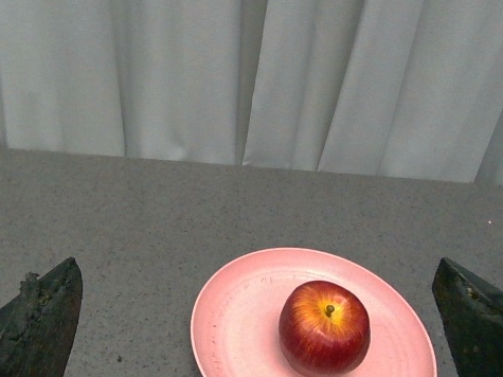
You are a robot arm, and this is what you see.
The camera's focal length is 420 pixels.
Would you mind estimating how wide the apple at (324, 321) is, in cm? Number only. 7.5
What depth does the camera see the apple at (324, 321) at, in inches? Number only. 13.7
